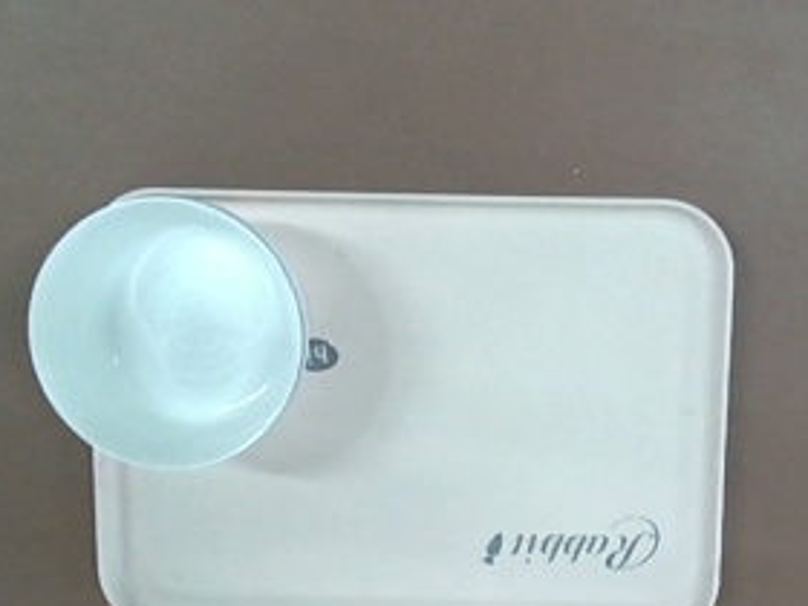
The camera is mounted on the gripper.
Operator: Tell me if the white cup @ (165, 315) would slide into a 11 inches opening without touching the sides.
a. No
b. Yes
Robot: b
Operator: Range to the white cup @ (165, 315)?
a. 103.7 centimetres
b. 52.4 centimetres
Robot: b
